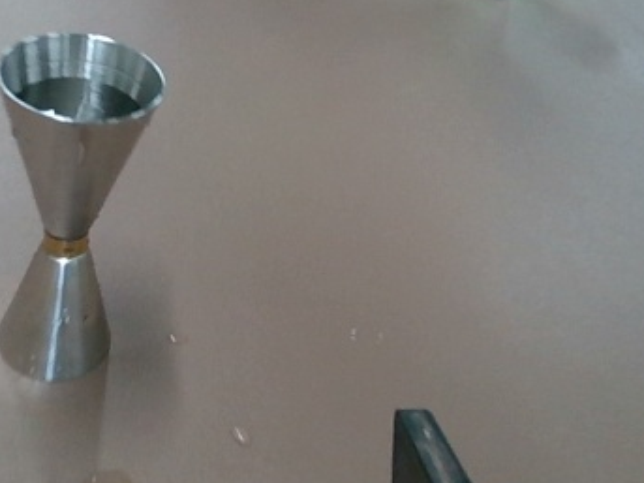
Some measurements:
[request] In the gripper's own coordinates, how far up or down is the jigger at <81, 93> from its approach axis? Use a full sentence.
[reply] In the tool frame, the vertical correction needed to align with the jigger at <81, 93> is 7.3 cm up.
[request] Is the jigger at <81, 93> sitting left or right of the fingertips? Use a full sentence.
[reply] Relative to my fingers, the jigger at <81, 93> is on my left.
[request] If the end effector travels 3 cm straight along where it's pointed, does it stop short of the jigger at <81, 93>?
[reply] Yep
